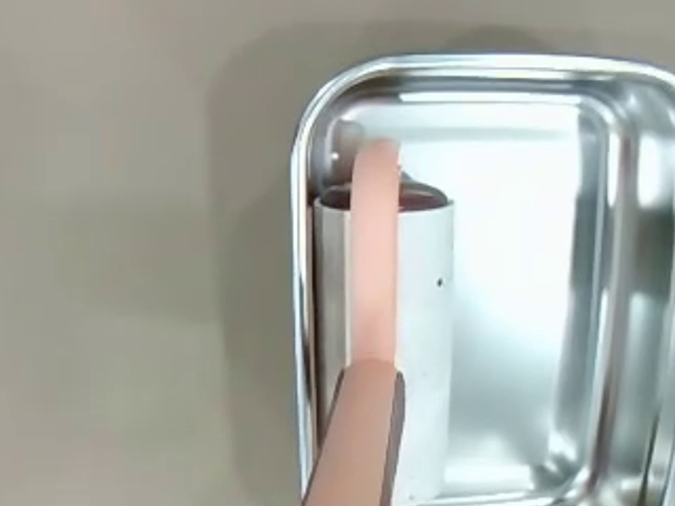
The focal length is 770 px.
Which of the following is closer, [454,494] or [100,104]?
[100,104]

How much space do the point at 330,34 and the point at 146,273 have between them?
104 mm

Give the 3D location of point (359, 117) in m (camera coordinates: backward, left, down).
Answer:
(-0.254, -0.007, -0.046)

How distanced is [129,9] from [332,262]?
11.2 cm

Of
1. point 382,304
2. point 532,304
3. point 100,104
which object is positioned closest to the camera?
point 382,304

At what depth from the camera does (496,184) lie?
0.866ft

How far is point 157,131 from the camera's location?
0.254 metres

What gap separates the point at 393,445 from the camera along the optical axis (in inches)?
6.54

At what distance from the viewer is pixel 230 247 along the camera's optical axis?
26.5 cm

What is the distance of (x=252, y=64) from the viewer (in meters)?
0.251

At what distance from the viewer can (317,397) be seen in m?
0.228

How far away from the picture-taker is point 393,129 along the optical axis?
0.256m

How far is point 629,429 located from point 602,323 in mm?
41

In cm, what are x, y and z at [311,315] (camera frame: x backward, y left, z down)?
(-21.9, 0.8, 1.8)

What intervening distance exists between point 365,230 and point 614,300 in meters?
0.113

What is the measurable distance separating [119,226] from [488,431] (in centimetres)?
15.7

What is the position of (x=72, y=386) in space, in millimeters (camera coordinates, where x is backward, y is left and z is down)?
(-272, 99, 49)

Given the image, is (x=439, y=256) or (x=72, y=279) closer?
(x=439, y=256)

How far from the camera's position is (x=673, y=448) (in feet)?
0.759

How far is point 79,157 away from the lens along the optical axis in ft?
0.833

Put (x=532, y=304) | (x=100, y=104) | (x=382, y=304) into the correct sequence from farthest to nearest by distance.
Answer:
(x=532, y=304) > (x=100, y=104) > (x=382, y=304)

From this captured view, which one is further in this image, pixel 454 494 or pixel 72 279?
pixel 454 494

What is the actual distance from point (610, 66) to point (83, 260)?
0.607 ft
